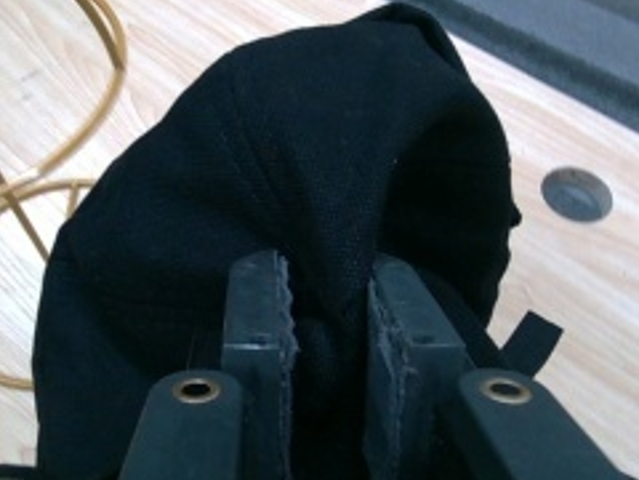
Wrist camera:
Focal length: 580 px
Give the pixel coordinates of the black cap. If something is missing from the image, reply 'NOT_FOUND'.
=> (288, 169)
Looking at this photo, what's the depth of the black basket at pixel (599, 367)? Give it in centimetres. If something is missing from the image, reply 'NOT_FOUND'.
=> NOT_FOUND
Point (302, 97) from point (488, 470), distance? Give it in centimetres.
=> 8.6cm.
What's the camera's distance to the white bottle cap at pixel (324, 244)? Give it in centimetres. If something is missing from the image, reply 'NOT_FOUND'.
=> NOT_FOUND
